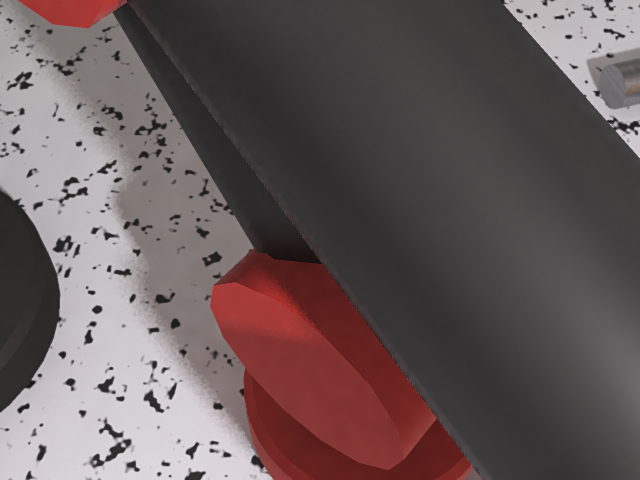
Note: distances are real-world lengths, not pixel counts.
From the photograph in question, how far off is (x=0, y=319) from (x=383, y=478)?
0.181 m

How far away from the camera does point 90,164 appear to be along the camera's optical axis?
0.448m

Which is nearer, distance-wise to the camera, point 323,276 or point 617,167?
point 617,167

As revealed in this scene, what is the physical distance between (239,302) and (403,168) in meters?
0.124

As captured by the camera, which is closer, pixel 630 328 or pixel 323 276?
pixel 630 328

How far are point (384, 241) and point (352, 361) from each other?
0.087 metres

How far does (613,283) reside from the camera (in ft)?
0.432

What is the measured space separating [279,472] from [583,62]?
1.064 feet

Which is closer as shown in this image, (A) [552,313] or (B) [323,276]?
(A) [552,313]

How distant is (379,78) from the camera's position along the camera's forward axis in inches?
5.66

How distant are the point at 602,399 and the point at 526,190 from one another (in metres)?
0.037

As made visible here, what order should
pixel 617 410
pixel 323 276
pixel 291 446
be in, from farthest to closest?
pixel 291 446 > pixel 323 276 > pixel 617 410

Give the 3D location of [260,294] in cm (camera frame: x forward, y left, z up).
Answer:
(23.6, 1.8, -1.6)

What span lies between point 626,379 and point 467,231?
0.115ft

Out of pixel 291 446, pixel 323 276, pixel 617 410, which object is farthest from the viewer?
pixel 291 446

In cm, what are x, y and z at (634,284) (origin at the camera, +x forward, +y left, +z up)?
(13.2, -5.2, -0.7)

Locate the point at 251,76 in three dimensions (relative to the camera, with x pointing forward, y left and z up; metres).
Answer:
(0.155, 0.013, 0.032)

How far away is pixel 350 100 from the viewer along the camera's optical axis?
144 mm

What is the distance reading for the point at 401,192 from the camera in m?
0.142

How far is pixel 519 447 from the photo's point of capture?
139 mm

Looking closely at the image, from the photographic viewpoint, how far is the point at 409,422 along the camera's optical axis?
237 millimetres

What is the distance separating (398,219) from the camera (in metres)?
0.143

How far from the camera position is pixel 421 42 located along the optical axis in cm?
14.4
